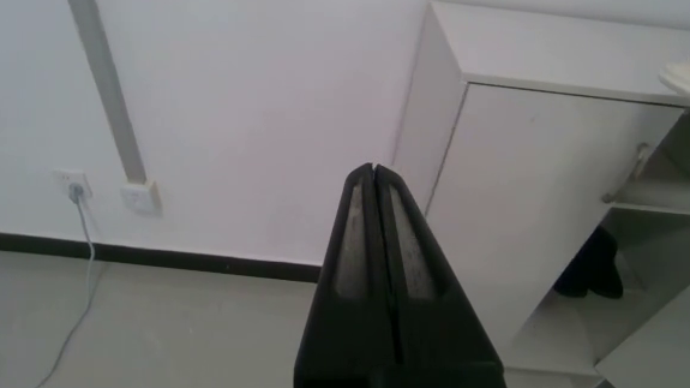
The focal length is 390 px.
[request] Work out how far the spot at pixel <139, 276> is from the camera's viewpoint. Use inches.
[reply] 33.7 inches.
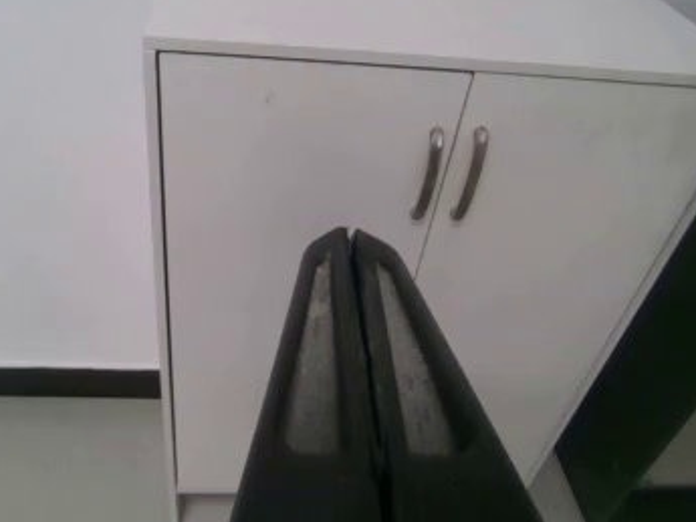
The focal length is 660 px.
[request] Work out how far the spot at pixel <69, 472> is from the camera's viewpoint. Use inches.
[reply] 32.4 inches.
